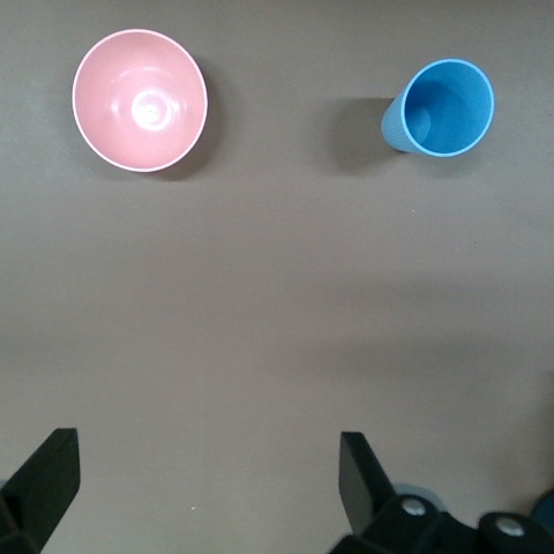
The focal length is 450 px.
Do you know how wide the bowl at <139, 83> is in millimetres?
135
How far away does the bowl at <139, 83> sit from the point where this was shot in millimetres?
478
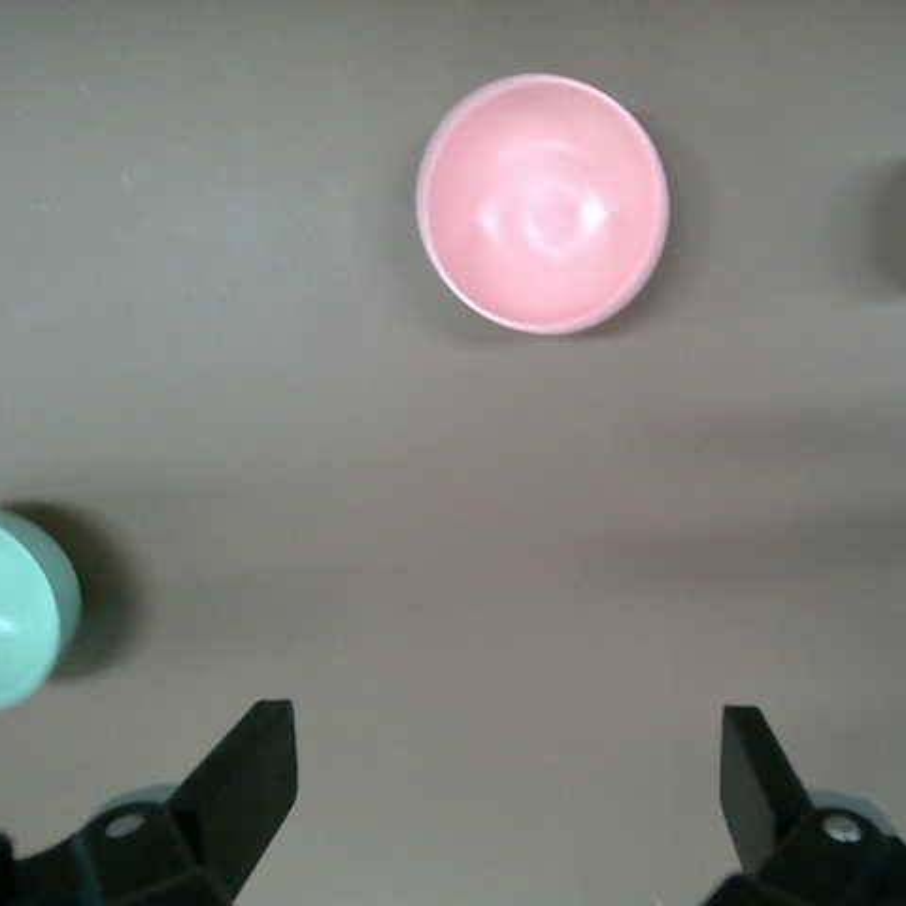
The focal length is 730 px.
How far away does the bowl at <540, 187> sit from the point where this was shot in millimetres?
440
